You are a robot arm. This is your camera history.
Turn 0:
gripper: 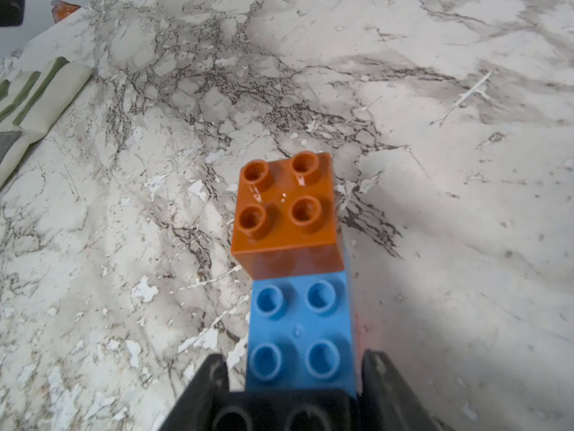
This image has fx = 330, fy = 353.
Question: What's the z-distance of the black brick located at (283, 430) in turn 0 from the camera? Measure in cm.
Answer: 7.3cm.

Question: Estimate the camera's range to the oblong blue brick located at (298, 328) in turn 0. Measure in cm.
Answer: 8.9cm.

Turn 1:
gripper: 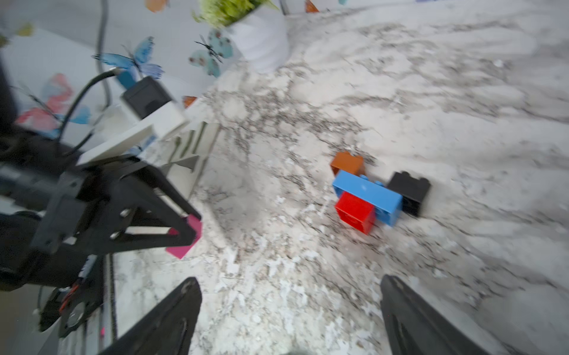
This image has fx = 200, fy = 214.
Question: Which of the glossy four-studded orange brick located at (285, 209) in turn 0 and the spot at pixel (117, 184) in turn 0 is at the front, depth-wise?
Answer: The glossy four-studded orange brick located at (285, 209) in turn 0.

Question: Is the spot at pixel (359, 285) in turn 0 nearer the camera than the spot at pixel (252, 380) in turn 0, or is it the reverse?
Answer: The spot at pixel (252, 380) in turn 0.

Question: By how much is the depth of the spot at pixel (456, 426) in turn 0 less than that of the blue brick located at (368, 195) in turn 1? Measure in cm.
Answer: 7.4cm.

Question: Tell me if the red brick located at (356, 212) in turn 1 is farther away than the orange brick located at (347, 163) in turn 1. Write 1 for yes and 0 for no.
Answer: 0

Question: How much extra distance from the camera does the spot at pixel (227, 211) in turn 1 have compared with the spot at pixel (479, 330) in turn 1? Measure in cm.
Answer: 16.0cm.

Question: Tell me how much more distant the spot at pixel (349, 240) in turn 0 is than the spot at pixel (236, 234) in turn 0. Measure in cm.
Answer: 6.3cm.

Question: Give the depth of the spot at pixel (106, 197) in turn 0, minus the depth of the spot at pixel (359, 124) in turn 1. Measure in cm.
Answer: -5.5cm.

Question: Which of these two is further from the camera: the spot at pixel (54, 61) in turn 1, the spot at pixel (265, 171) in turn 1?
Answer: The spot at pixel (54, 61) in turn 1.

